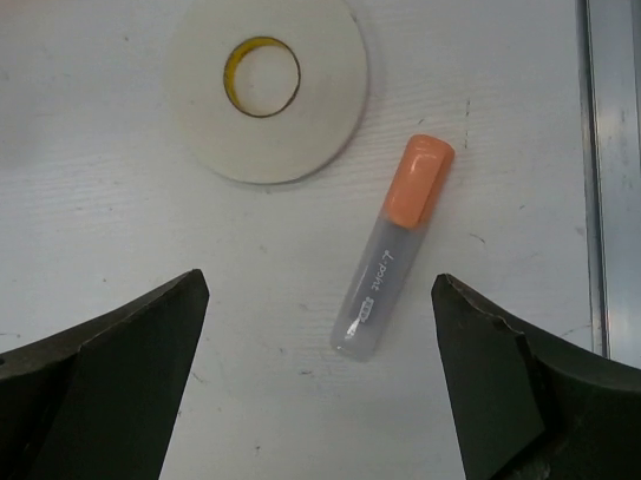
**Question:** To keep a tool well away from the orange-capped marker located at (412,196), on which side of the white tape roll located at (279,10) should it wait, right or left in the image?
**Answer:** left

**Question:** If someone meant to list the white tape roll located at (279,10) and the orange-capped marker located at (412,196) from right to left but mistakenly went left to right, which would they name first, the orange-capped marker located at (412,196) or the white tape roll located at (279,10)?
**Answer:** the white tape roll

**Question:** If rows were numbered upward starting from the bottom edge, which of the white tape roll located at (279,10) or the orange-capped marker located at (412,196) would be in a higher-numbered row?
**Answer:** the white tape roll

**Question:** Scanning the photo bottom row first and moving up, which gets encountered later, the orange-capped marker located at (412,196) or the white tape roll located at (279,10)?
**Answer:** the white tape roll

